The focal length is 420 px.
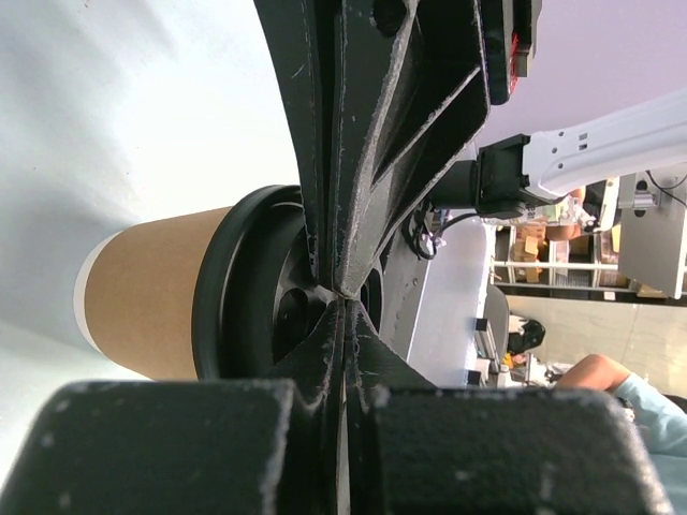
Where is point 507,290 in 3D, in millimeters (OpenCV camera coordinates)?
(1622, 297, 4241)

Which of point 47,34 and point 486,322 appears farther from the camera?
point 486,322

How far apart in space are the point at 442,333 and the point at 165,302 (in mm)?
588

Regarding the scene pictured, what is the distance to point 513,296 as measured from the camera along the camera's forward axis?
4213mm

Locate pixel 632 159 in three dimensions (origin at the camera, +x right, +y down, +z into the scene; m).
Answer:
(0.261, -0.093, 0.379)

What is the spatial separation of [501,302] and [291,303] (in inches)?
57.52

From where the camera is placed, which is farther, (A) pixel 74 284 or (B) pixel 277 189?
(A) pixel 74 284

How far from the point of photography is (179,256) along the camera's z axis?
13.0 centimetres

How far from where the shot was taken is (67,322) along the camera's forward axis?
0.534 ft

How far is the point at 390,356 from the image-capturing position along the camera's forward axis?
0.312ft

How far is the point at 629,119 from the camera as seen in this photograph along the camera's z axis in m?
0.379

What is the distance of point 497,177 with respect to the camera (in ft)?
1.582

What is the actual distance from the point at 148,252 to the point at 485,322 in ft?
2.840

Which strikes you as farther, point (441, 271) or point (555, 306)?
point (555, 306)

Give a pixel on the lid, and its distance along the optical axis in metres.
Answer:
[245, 291], 0.117 metres

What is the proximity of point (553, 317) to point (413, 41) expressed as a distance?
4.490m

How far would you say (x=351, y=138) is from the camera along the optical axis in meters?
0.106

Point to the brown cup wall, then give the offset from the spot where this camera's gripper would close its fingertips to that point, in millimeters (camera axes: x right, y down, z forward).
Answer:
(146, 294), offset (-64, -7, -12)

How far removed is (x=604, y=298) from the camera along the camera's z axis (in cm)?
390.3
